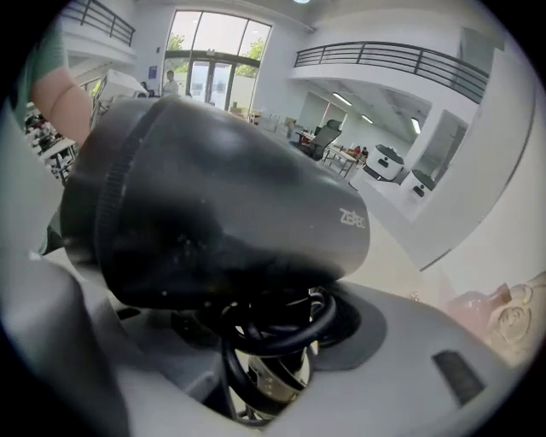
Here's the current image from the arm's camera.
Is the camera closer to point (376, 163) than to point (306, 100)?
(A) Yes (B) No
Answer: A
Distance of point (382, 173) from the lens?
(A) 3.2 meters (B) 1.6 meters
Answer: B
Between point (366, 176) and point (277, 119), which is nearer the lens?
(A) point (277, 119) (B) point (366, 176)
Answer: B
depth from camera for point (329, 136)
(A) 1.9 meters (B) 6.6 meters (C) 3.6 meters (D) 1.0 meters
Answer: A
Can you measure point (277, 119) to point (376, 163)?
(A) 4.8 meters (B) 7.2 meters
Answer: A
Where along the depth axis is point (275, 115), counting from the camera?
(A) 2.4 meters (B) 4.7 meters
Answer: B
